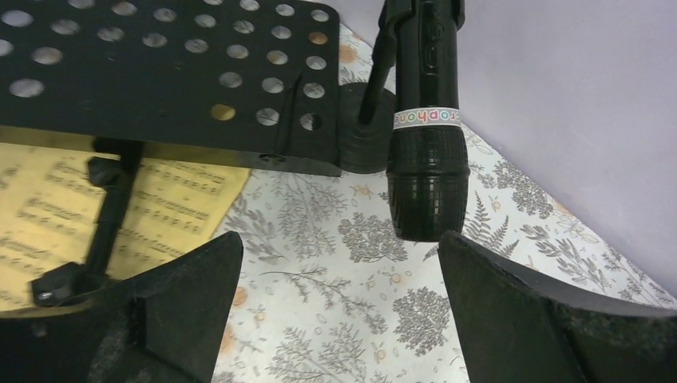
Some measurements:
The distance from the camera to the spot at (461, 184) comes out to 18cm.
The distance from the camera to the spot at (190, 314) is 10cm.
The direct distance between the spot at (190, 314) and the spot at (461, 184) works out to 14cm.
